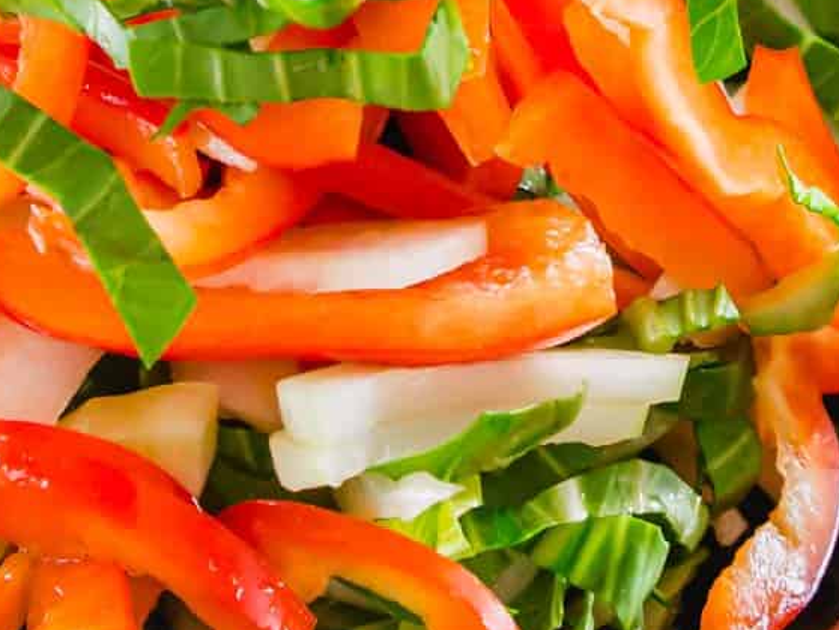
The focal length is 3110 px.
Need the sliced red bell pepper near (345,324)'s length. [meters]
Approximately 0.082 metres
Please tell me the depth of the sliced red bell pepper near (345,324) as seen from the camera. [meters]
Approximately 0.424 metres
